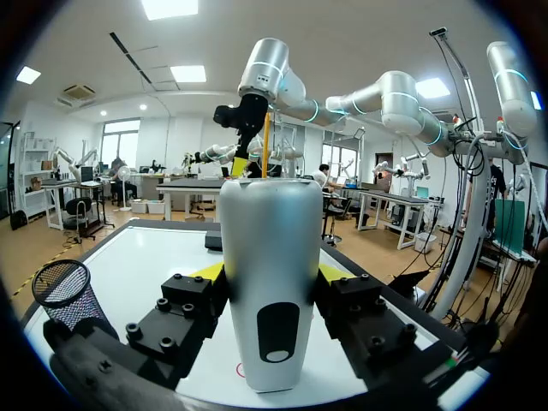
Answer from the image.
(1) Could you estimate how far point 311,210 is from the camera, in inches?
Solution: roughly 3.3 inches
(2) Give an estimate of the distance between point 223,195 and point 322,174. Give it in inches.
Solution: roughly 167.8 inches
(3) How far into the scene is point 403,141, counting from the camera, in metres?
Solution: roughly 4.555 metres
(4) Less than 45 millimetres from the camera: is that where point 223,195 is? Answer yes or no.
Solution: no
